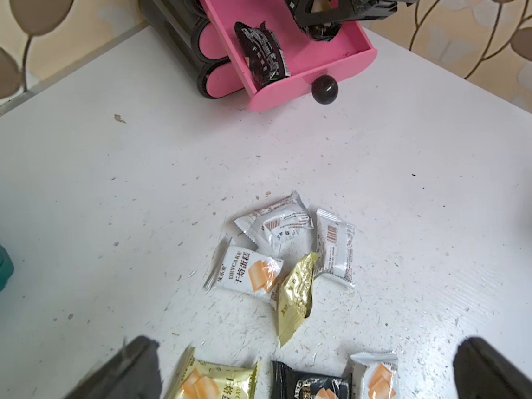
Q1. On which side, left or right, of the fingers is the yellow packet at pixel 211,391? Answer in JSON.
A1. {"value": "left"}

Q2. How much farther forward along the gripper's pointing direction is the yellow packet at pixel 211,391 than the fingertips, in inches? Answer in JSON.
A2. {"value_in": 3.8}

